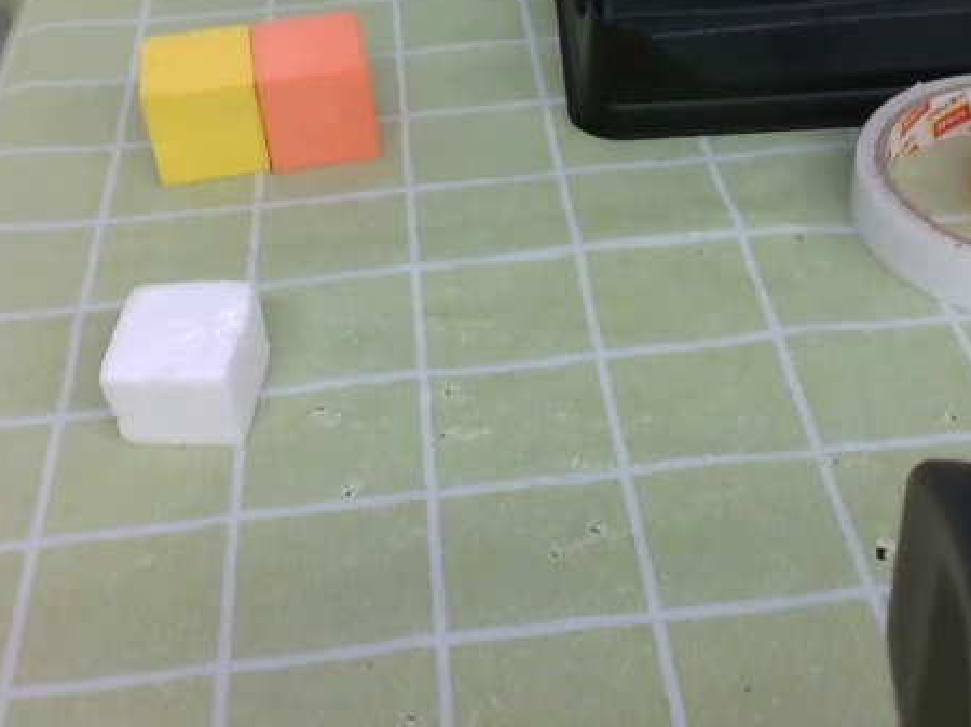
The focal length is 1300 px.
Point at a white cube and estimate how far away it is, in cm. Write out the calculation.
Location: (186, 363)
Endpoints: (102, 363), (268, 363)
Apparent size = 268 - 102 = 166 px
True size: about 4.5 cm
Depth = focal length * true size / apparent size = 1300 * 4.5 / 166 = 35.2 cm
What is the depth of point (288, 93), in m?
0.427
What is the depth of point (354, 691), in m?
0.291
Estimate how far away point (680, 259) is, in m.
0.398
